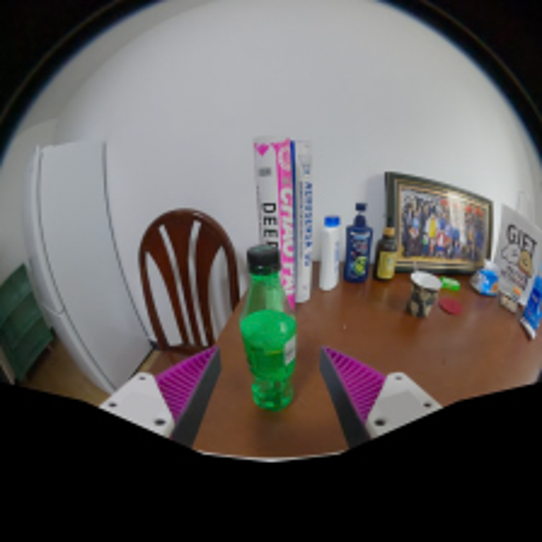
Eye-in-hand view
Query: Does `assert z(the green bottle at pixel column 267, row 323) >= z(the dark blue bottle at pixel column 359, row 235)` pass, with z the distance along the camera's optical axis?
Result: no
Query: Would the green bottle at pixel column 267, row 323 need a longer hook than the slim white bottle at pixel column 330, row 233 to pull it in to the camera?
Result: no
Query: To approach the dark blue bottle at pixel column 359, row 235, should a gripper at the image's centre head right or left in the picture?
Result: right
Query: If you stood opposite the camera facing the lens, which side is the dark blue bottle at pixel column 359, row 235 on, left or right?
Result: left
